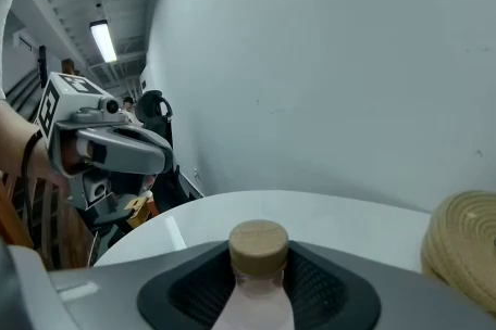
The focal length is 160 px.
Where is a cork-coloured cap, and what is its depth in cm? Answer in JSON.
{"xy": [252, 259], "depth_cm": 8.4}
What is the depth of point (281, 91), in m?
0.406
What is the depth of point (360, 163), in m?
0.309
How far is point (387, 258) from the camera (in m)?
0.180
